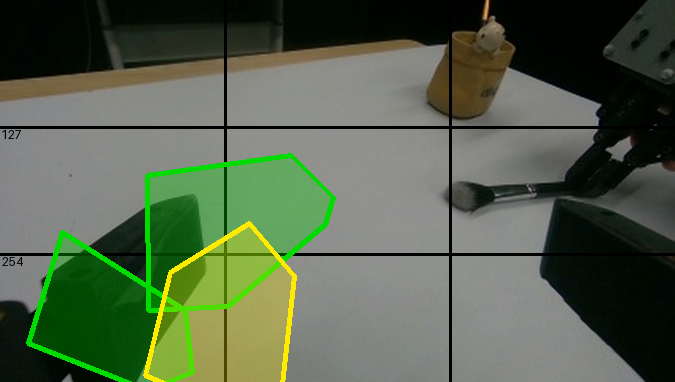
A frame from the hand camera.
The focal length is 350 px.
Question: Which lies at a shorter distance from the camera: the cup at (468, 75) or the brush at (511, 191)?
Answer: The brush

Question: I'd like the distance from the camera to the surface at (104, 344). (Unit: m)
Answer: 0.054 meters

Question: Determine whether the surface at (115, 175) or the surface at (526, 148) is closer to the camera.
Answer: The surface at (115, 175)

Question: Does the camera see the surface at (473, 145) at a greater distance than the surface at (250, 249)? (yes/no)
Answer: Yes

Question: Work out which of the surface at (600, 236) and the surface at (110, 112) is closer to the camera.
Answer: The surface at (600, 236)

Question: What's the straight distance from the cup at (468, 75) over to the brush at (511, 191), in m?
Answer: 0.152 meters

